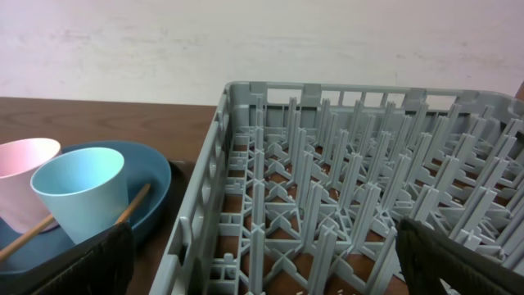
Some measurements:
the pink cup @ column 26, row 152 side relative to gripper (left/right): left
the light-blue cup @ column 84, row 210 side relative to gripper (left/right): left
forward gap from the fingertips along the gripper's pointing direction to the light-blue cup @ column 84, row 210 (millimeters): 117
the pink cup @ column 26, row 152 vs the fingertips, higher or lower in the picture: higher
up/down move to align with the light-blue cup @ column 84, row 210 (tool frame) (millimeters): 78 down
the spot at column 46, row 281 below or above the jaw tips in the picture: below
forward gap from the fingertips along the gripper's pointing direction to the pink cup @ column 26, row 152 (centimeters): 18.9
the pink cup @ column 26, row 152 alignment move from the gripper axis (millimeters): 260 left, 57 down
